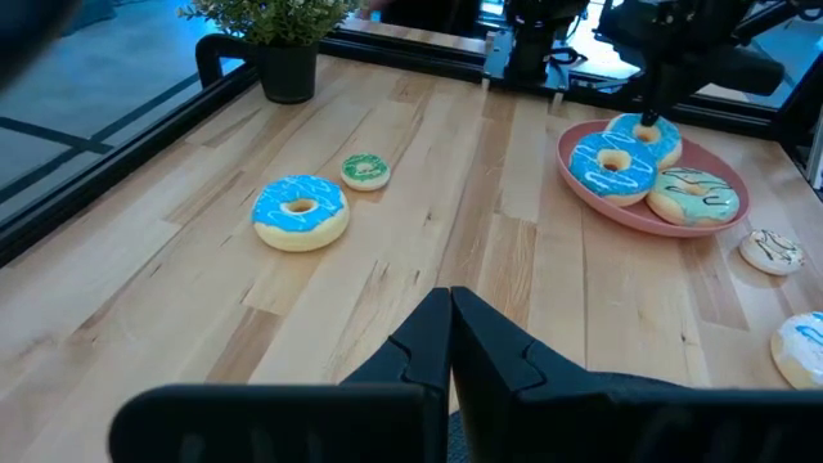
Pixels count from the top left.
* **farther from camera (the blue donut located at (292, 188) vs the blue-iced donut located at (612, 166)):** The blue-iced donut.
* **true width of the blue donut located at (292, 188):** 8 cm.
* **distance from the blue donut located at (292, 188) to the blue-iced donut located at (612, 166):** 34 cm.
